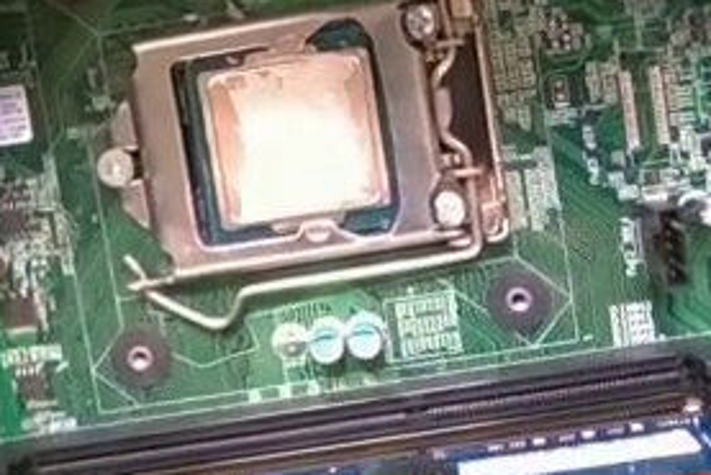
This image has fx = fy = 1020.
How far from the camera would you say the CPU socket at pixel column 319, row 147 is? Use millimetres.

191

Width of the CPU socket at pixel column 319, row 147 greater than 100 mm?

No.

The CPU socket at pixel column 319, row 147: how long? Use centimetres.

7.3

